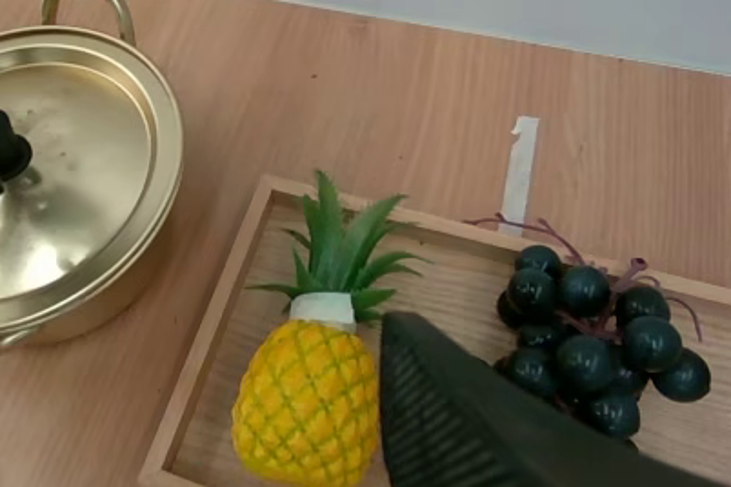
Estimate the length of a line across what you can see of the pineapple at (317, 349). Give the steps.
Real span ≈ 11.2 cm
Edges: (287, 482), (347, 220)
Span in pixels = √((347 − 287)² + (482 − 220)²) = 269 px
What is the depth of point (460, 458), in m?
0.08
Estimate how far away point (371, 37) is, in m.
0.46
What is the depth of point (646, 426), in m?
0.30
